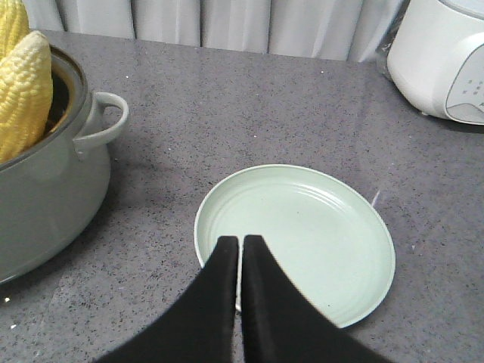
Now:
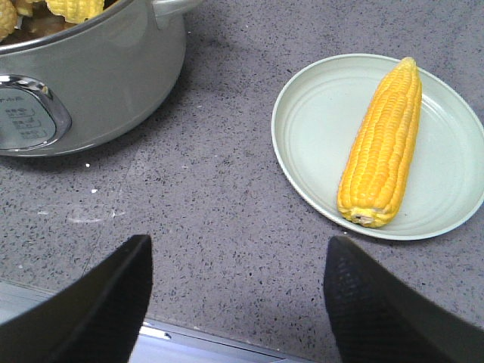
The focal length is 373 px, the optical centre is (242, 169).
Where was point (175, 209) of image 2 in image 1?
[101, 334]
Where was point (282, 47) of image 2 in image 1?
[202, 163]
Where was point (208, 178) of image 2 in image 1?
[136, 295]
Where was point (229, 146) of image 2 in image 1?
[157, 259]
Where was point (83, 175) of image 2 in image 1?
[2, 311]
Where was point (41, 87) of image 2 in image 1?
out of view
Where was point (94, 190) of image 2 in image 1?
[13, 326]
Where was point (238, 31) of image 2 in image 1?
[162, 154]
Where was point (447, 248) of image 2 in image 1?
[372, 330]
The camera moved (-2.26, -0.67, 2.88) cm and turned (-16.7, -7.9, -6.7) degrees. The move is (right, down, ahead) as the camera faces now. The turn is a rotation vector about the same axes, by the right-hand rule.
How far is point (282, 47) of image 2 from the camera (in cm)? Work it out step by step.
In image 1: (202, 163)
Lens distortion: small
With the camera's turn undone = (202, 163) rotated by (16.7, 7.9, 6.7) degrees = (261, 49)
Shift in x = 261 - 282 = -21 px
Pixels from centre = 261 - 242 = 19 px
Depth = (focal length * move right - pixels from centre * move ahead) / shift = (373 * (-2.26) - 19 * 2.88) / (-21) = (-842.98 - 54.72) / (-21) = -897.7 / (-21) = 42.7 cm
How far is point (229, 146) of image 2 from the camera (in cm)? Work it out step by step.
In image 1: (157, 259)
Lens distortion: small
With the camera's turn undone = (157, 259) rotated by (16.7, 7.9, 6.7) degrees = (208, 141)
Shift in x = 208 - 229 = -21 px
Pixels from centre = 208 - 242 = -34 px
Depth = (focal length * move right - pixels from centre * move ahead) / shift = (373 * (-2.26) - (-34) * 2.88) / (-21) = (-842.98 - (-97.92)) / (-21) = -745.06 / (-21) = 35.5 cm
